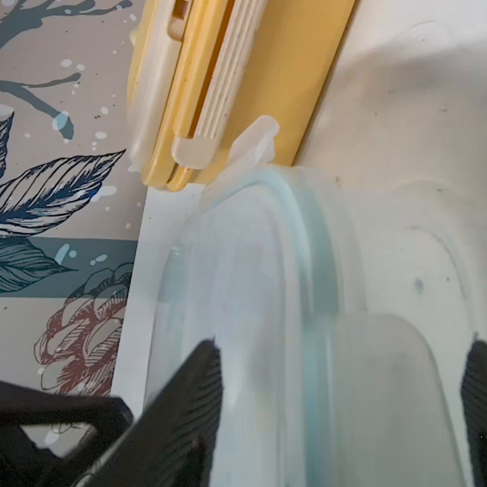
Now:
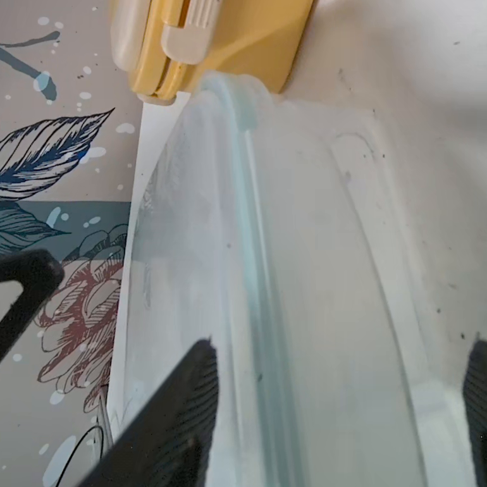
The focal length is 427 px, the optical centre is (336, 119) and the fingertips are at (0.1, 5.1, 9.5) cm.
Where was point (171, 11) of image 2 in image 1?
[182, 123]
